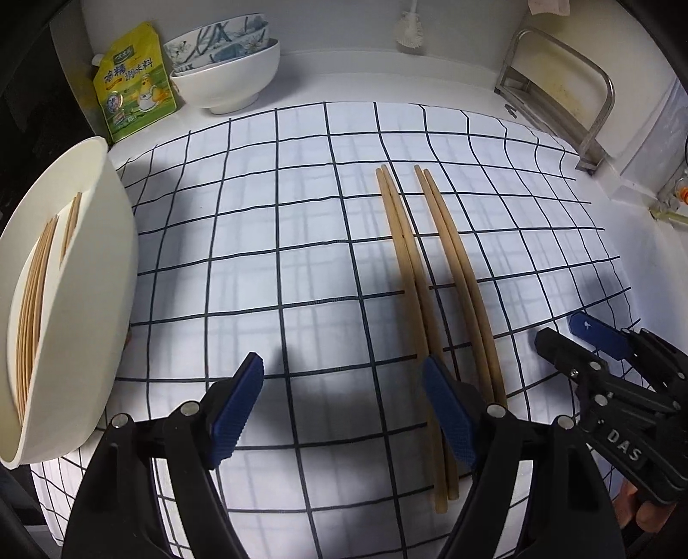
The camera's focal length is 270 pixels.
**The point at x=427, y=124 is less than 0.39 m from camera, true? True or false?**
True.

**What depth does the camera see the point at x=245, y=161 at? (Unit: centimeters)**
The point at x=245, y=161 sits about 19.8 cm away.

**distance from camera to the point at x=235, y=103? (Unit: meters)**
Roughly 0.233 m from the viewpoint.

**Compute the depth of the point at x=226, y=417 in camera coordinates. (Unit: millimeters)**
It's about 72 mm away.

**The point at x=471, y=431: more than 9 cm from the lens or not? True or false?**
False.

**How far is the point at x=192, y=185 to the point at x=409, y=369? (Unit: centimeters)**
About 22.0 cm, straight-line.

